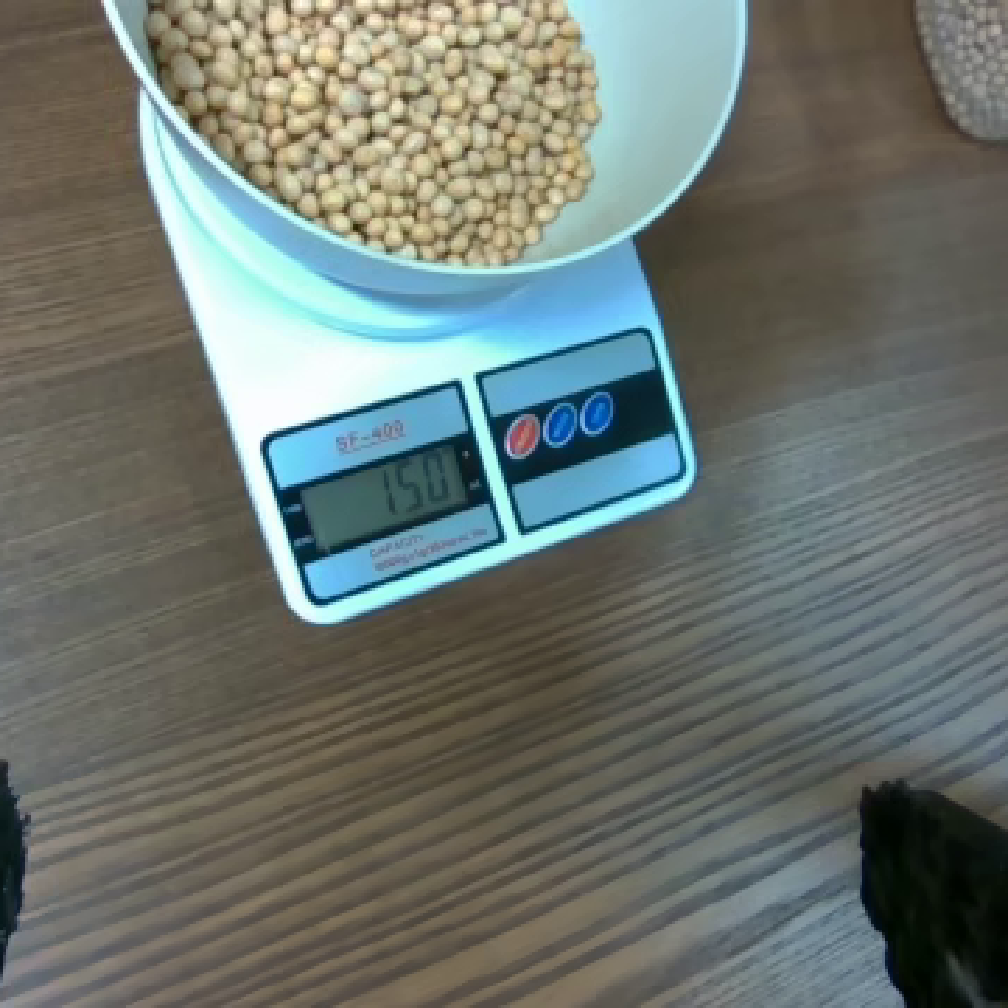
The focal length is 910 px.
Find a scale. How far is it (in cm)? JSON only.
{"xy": [457, 424], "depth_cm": 29.8}
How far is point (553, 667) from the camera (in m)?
0.318
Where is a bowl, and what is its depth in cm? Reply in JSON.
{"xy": [670, 46], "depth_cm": 26.7}
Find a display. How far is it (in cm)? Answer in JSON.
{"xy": [401, 491], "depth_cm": 29.2}
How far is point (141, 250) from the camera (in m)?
0.294
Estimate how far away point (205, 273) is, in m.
0.276
